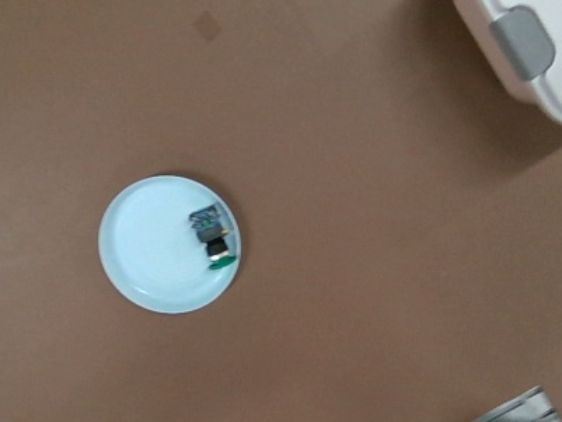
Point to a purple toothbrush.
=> No purple toothbrush visible.
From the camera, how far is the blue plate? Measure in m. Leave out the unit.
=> 0.710
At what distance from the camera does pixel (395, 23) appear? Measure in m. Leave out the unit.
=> 0.671
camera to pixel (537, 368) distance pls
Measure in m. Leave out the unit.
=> 0.756
